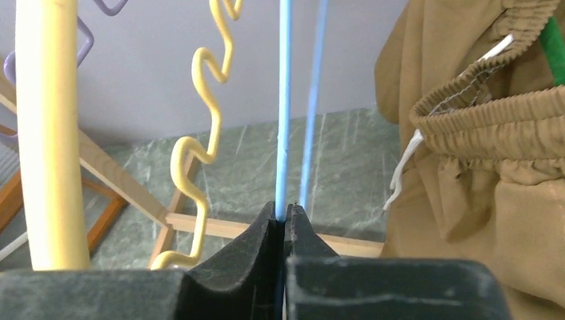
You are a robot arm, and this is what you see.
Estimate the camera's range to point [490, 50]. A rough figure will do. Approximately 22cm
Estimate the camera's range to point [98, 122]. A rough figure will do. Approximately 63cm
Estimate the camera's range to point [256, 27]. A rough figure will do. Approximately 49cm
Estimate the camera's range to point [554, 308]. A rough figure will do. Approximately 18cm
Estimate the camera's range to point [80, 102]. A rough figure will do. Approximately 58cm
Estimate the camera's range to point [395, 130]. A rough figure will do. Approximately 62cm
